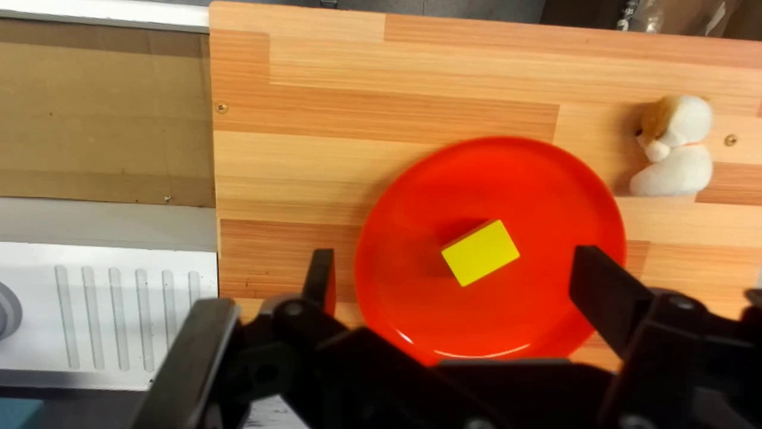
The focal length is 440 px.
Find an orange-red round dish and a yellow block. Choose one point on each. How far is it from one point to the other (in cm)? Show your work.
Orange-red round dish: at (536, 184), depth ≈ 30.1 cm
Yellow block: at (480, 254), depth ≈ 29.5 cm
Difference across the image ≈ 6.2 cm
Depth difference = 30.1 - 29.5 = 0.6 cm
Distance = √(difference across the image² + depth difference²) = √(6.2² + 0.6²) = 6.2 cm
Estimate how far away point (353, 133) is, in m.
0.29
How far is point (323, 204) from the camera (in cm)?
30.4
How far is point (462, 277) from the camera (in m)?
0.30
